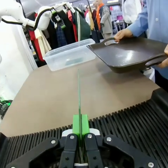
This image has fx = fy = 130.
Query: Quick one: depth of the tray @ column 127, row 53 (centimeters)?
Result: Depth: 45 centimeters.
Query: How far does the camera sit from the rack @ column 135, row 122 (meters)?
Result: Maybe 0.26 meters.
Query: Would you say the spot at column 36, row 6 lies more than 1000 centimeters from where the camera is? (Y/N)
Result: N.
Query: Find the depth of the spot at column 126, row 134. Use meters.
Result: Its depth is about 0.23 meters.
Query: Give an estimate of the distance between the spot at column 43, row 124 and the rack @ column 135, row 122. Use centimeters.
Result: Straight line: 25 centimeters.
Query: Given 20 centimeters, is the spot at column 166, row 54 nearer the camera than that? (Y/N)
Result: N.
